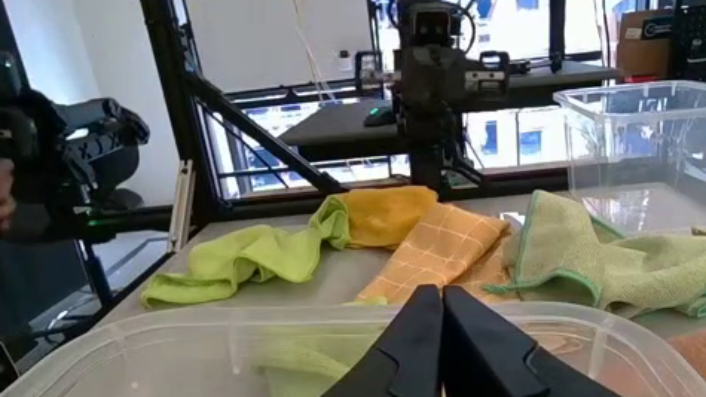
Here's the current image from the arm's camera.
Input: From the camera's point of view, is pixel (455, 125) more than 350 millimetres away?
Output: yes
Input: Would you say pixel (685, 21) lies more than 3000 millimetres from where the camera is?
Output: no
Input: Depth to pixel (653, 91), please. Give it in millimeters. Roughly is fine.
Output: about 667 millimetres
